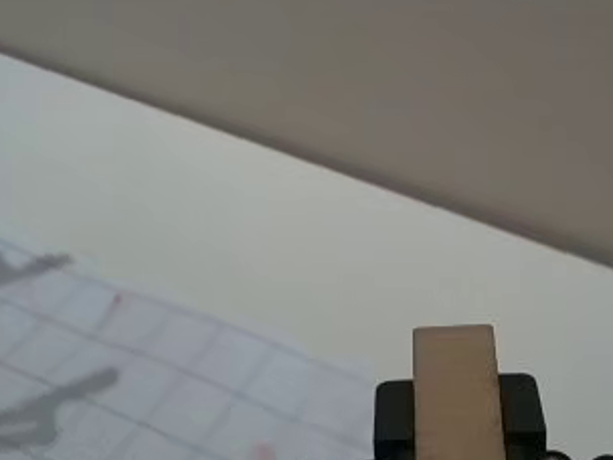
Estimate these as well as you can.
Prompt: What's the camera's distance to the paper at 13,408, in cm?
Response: Around 36.2 centimeters

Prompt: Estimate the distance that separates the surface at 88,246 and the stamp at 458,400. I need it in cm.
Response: Around 29.9 centimeters

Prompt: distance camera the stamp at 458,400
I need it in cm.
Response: Around 15.3 centimeters

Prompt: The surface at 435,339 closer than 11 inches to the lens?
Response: Yes

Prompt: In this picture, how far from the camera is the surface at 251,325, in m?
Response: Around 0.375 meters

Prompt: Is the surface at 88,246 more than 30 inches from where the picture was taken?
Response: No

